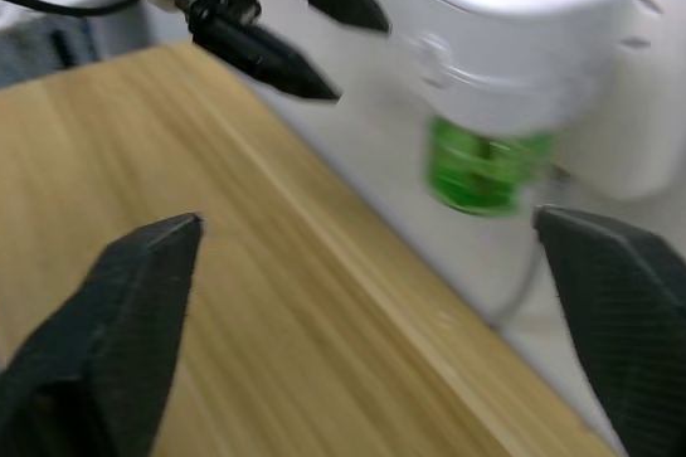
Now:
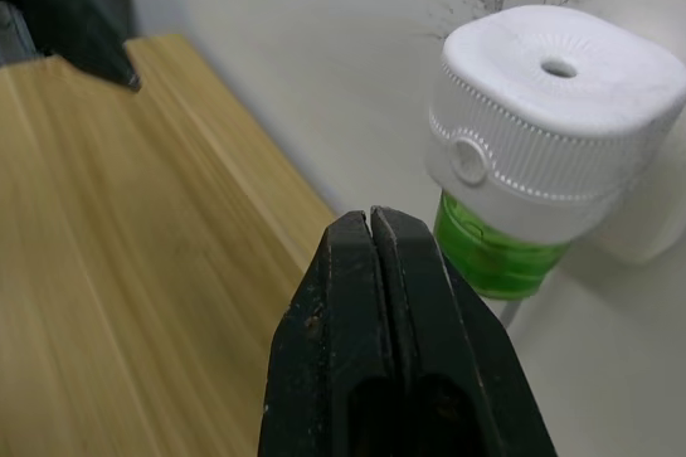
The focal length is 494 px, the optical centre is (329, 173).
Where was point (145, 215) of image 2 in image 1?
[176, 203]
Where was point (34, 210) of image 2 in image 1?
[74, 205]
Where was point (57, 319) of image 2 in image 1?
hidden
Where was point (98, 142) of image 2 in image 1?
[128, 141]
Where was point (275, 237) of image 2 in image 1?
[299, 216]
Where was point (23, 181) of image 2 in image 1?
[61, 180]
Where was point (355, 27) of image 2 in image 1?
hidden
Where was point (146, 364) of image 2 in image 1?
[188, 333]
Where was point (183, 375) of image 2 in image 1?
[223, 342]
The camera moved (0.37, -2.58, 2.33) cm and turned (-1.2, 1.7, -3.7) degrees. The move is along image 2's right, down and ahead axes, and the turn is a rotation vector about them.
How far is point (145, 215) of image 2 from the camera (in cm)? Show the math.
In image 1: (176, 203)
Lens distortion: small
Without the rotation = (176, 203) rotated by (1.2, -1.7, 3.7) degrees = (159, 182)
Disparity in y = 182 - 215 = -33 px
Pixels from centre = 182 - 173 = 9 px
Depth = (focal length * move down - pixels from centre * move ahead) / disparity = (494 * (-2.58) - 9 * 2.33) / (-33) = (-1274.52 - 20.97) / (-33) = -1295.49 / (-33) = 39.3 cm
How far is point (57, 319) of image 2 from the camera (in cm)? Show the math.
In image 1: hidden, so can't triangulate
Estimated depth ~ 32.8 cm
